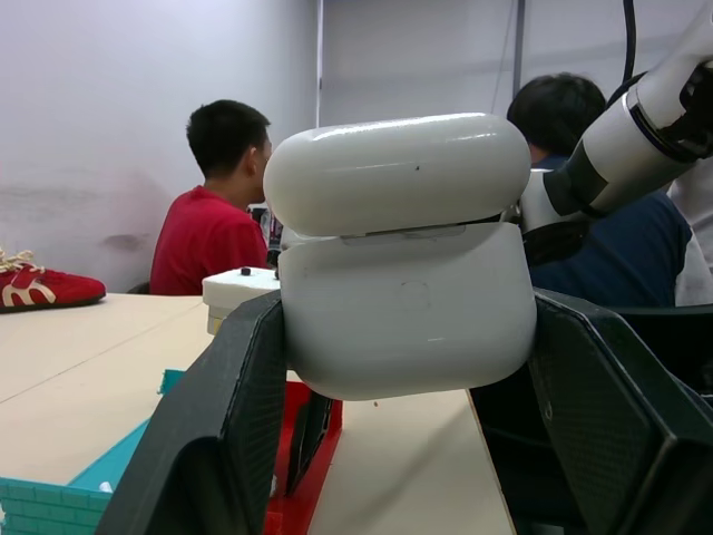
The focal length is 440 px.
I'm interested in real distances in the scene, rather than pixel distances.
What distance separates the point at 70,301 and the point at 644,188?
84.6 centimetres

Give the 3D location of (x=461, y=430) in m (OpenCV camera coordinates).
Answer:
(0.088, 0.130, 0.359)

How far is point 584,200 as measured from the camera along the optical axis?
320 millimetres

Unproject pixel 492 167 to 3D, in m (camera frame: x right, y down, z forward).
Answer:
(0.025, -0.019, 0.080)

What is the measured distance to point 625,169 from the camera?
0.288 metres

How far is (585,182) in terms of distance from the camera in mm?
312

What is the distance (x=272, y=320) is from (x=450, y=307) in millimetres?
35

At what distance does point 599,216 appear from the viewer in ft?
1.086

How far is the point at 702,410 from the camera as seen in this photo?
0.058 metres

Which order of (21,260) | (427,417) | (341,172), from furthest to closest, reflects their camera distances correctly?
(21,260)
(427,417)
(341,172)

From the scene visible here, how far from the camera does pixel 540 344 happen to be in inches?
3.48

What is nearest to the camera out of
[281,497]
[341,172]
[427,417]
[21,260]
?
[341,172]

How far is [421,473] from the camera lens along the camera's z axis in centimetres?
30.2

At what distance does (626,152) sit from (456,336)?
0.883 feet

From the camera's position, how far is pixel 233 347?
73 millimetres

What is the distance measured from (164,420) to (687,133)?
12.33 inches

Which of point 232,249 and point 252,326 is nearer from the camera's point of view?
point 252,326

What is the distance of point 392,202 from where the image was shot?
0.081 meters

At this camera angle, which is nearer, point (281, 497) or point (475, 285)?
point (475, 285)

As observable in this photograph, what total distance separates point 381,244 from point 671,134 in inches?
10.40

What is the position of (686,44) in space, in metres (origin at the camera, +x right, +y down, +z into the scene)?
(0.187, -0.129, 0.242)

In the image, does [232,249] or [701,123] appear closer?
[701,123]

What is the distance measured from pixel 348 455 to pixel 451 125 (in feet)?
0.946
